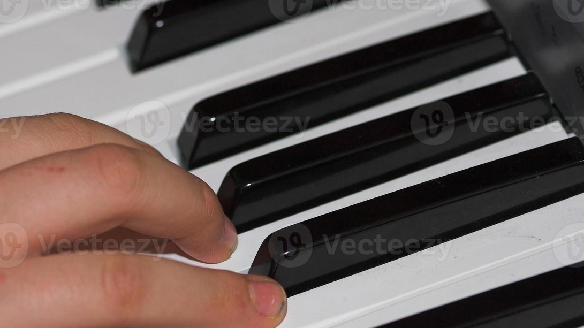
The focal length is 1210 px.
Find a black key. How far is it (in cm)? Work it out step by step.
Position in the image: (336, 89)
Edges: (177, 141), (503, 31)
Apparent size = √((503 - 177)² + (141 - 31)²) = 344 px
Actual size ≈ 7.8 cm
Distance = focal length · actual size / apparent size = 1210 · 7.8 / 344 = 27.4 cm
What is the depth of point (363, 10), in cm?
29.2
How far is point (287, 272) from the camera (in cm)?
25.2
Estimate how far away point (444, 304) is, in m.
0.245
